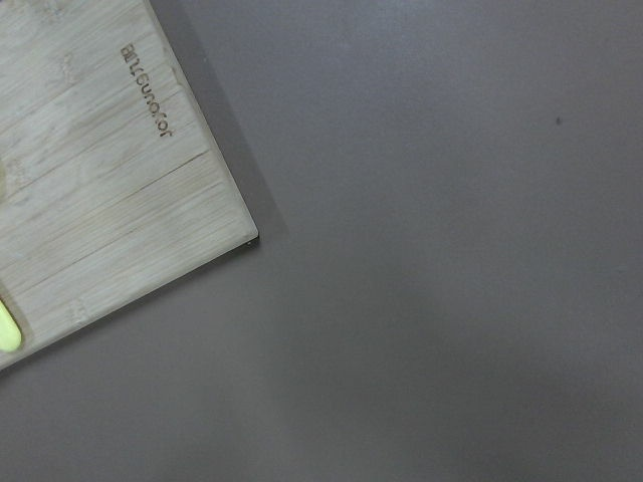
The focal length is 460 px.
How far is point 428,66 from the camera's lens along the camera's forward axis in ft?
0.965

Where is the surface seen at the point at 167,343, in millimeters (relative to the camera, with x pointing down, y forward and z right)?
(77, 343, -115)

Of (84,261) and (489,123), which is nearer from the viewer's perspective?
(489,123)

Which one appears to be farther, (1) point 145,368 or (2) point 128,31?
(1) point 145,368

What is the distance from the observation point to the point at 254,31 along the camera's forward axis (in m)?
0.318

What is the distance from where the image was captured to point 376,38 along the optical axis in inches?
11.82

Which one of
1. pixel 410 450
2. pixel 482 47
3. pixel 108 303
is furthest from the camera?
pixel 108 303

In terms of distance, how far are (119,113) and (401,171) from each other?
7.83 inches

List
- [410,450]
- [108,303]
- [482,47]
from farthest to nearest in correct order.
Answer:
[108,303] → [410,450] → [482,47]

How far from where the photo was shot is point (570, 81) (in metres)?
0.277

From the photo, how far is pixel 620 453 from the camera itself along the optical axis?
28.0 cm

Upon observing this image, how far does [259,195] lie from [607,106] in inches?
8.75

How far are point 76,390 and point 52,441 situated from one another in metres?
0.050

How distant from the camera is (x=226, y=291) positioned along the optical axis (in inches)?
13.03

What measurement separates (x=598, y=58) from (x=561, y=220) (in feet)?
0.319

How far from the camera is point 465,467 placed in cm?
30.0

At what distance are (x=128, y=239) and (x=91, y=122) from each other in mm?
87

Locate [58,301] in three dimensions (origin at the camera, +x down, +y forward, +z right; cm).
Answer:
(4.6, 34.1, -19.4)

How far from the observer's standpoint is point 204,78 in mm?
327

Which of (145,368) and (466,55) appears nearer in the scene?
(466,55)

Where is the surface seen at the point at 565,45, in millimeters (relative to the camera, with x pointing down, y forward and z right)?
(-116, 276, 145)

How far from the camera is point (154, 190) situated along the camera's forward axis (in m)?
0.320

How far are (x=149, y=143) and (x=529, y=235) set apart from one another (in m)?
0.257
